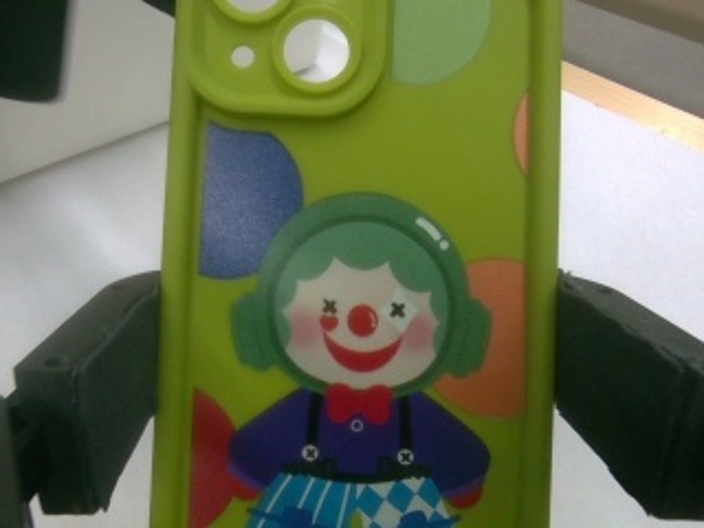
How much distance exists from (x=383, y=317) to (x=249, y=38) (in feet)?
0.175

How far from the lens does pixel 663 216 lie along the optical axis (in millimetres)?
289

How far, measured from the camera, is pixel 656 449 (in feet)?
0.221

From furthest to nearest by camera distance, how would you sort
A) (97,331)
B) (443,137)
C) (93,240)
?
(93,240), (443,137), (97,331)

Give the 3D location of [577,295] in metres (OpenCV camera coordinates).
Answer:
(0.036, 0.005, 0.080)

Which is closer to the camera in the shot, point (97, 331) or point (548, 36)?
point (97, 331)

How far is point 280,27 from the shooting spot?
0.081m

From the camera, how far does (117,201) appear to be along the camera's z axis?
24.9cm

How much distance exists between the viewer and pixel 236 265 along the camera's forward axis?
8.1 centimetres

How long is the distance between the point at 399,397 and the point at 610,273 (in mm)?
213

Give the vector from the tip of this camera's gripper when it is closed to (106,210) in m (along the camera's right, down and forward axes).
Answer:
(-0.129, -0.035, 0.131)

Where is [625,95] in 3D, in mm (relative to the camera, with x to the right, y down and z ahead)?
(227, -141, 419)

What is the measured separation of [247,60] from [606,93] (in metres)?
0.422

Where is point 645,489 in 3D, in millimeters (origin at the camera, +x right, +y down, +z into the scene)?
(40, 31, 70)

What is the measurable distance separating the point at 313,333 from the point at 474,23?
0.196ft

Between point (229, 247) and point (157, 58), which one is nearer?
point (229, 247)

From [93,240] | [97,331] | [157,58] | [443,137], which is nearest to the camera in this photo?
[97,331]

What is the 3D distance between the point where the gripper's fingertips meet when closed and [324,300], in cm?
3.2

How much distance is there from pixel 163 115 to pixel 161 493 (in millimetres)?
259

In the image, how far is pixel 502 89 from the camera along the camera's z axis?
84mm

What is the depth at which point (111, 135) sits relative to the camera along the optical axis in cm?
26.9

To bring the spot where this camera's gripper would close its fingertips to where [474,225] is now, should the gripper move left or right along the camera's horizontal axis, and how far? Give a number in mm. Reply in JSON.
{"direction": "right", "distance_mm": 22}

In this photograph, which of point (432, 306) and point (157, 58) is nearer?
point (432, 306)

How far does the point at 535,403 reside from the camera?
8.2 cm

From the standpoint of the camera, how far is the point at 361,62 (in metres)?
0.082

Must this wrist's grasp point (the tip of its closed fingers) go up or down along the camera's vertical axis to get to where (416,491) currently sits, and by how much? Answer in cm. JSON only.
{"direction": "down", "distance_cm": 3.2}
